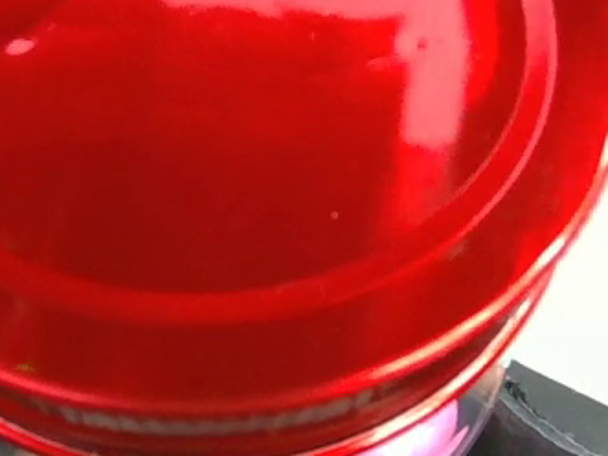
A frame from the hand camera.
fingers to the shiny red lid seen at (195,103) how far
Options: 2.4 inches | 1.5 inches | 4.0 inches
4.0 inches

